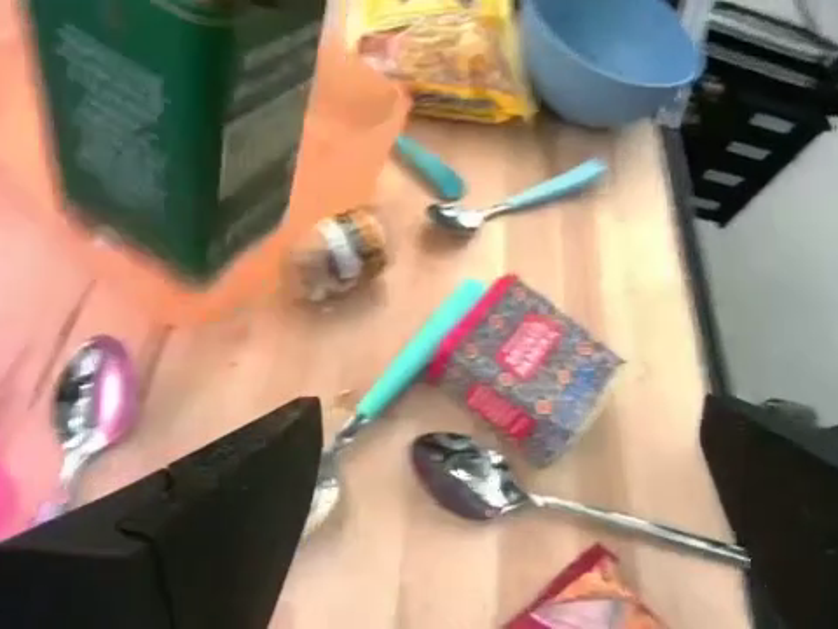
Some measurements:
Query: The polished metal spoon at (98, 395): how far in front of the fingers, along the direction the hand points? Use mm. Answer in JSON.
Result: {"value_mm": 123}
Query: Which way is the polished metal spoon at (98, 395), left or right of the gripper jaws? Answer in JSON.
Result: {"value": "left"}
